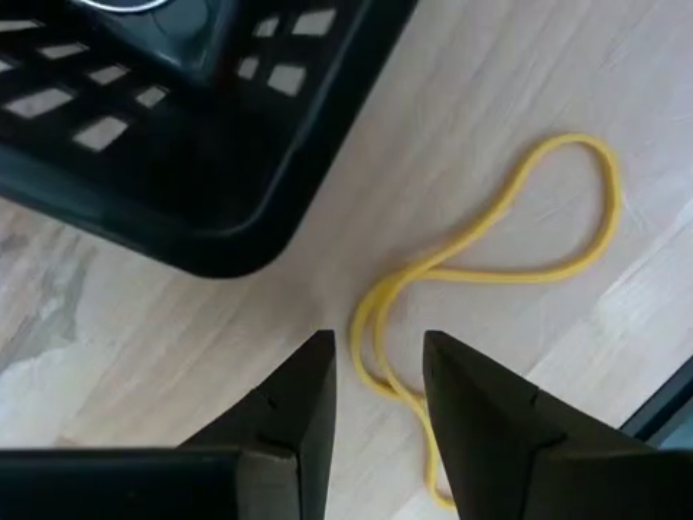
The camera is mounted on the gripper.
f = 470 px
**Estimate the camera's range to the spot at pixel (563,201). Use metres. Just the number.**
0.114

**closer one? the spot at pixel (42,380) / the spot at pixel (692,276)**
spot at pixel (42,380)

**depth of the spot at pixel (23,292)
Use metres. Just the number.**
0.098

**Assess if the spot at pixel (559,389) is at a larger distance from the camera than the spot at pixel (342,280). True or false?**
True

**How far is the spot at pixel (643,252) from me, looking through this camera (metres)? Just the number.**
0.123

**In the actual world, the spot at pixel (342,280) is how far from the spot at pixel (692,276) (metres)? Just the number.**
0.097

